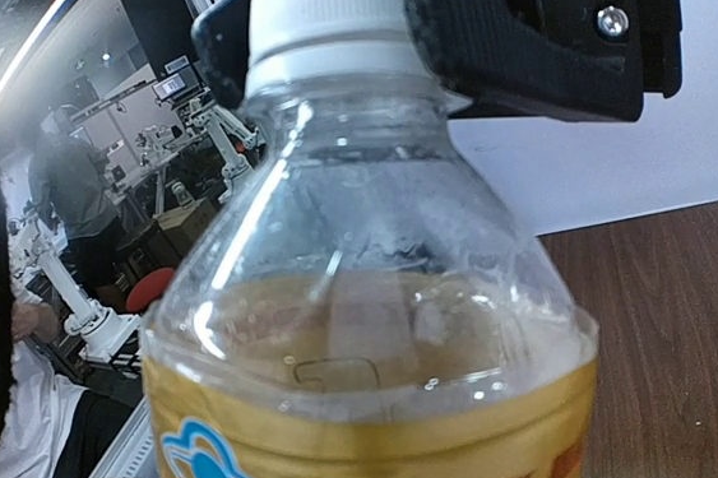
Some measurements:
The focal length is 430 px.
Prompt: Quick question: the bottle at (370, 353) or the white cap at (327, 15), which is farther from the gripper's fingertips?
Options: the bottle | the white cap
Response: the white cap

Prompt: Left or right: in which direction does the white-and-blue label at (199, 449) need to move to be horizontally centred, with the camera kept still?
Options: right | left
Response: right

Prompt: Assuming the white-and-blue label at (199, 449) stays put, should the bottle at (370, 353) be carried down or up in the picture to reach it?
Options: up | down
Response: down

